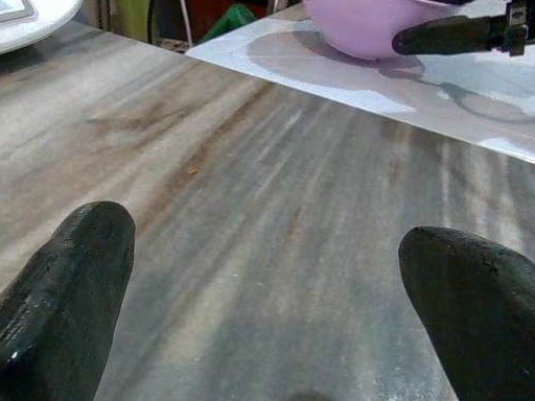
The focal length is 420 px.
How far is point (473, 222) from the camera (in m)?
0.199
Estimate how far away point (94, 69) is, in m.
0.308
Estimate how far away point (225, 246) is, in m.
0.173
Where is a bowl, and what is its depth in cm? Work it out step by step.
Pixel: (363, 8)
Endpoints: (305, 7), (458, 7)
Span in pixels = 458 - 305 = 153 px
True span ≈ 11.4 cm
Distance from the camera = focal length * true span / span in pixels = 420 * 11.4 / 153 = 31.3 cm
